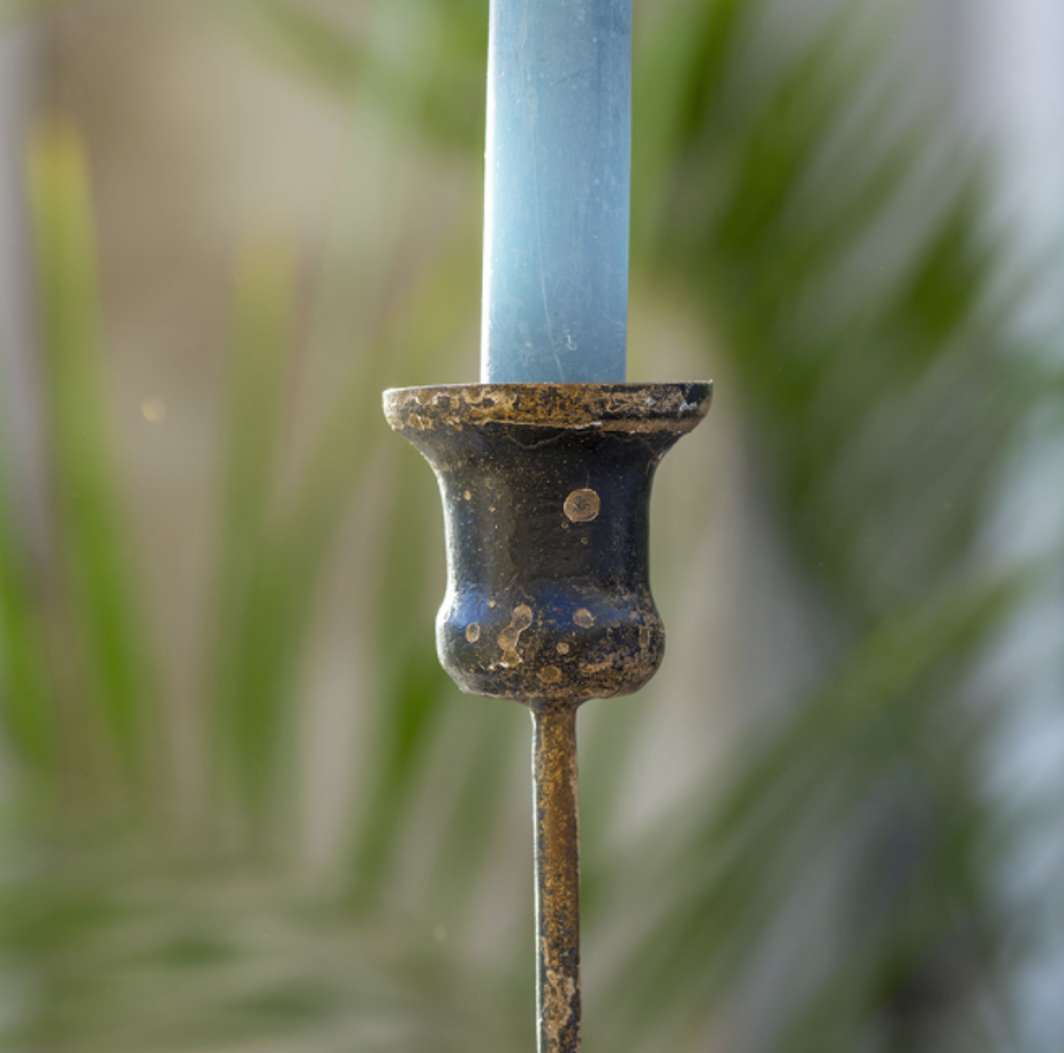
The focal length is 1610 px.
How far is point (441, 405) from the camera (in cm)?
24.7
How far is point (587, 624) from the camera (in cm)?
25.2
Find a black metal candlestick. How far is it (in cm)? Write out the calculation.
Position in the image: (549, 588)
Edges: (544, 384), (559, 1050)
Span in the image = √((559 - 544)² + (1050 - 384)²) = 666 px
Physical span ≈ 10.6 cm
Depth = focal length × physical span / span in the image = 1610 × 10.6 / 666 = 25.6 cm
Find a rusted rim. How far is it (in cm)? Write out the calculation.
Position in the image: (549, 405)
Edges: (384, 405), (708, 405)
Span in the image = 708 - 384 = 324 px
Physical span ≈ 4.9 cm
Depth = focal length × physical span / span in the image = 1610 × 4.9 / 324 = 24.3 cm
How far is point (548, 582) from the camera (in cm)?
25.5
